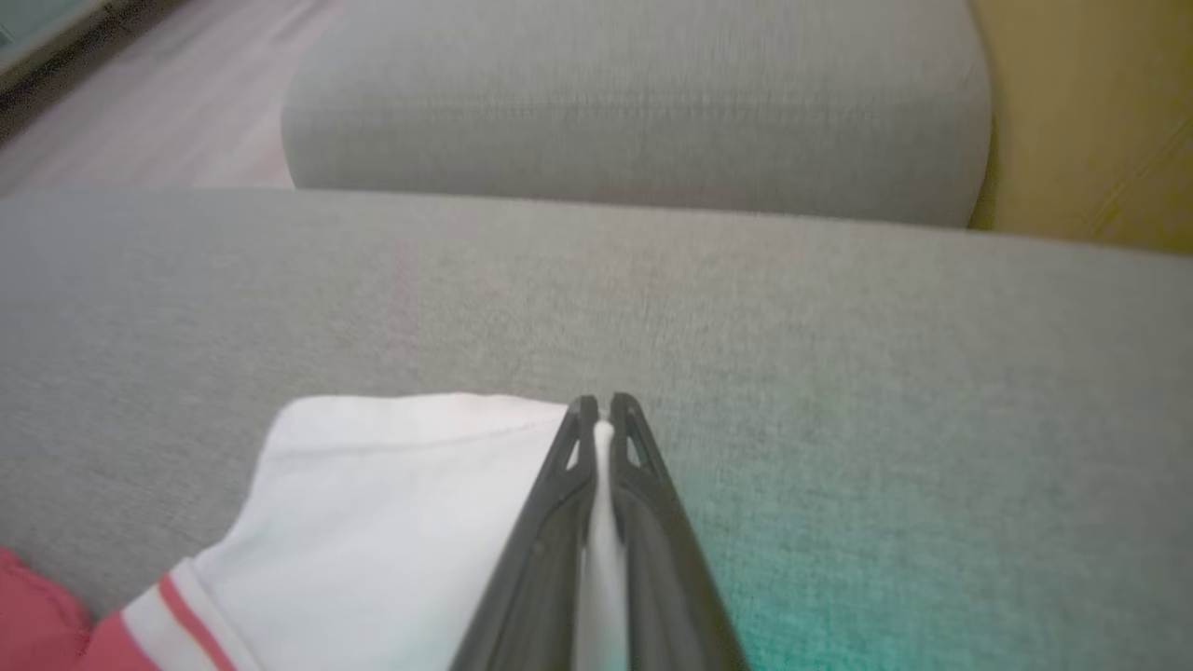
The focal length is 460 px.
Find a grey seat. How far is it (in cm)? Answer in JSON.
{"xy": [776, 105], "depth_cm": 27.7}
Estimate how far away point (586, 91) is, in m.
0.30
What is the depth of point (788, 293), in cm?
14.5
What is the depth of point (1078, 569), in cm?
9.4
